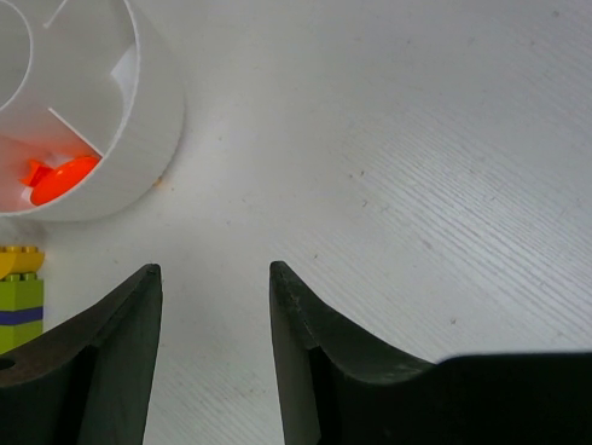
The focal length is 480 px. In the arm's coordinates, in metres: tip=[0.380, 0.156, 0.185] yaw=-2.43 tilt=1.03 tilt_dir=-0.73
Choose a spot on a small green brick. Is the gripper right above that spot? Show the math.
Small green brick: pixel (21, 292)
Spot straight below the gripper: (280, 276)
Gap right in the picture ~ -0.174 m
Gap up in the picture ~ -0.007 m
Picture right, in the arm's axes = (cos(yaw), sin(yaw)) = (cos(-2.43), sin(-2.43)) = (-0.757, -0.653)
Picture up, in the arm's axes = (-sin(yaw), cos(yaw)) = (0.653, -0.757)
Move = gap right * picture right + gap up * picture up = -0.174 * (-0.757, -0.653) + (-0.007) * (0.653, -0.757) = (0.127, 0.119) m
Target = tip + move = (0.380, 0.156) + (0.127, 0.119) = (0.507, 0.275) m
Distance to move = sqrt(0.127**2 + 0.119**2) = 0.174 m
Lined up (within 0.02 m)? 0.174 >= 0.02, so no
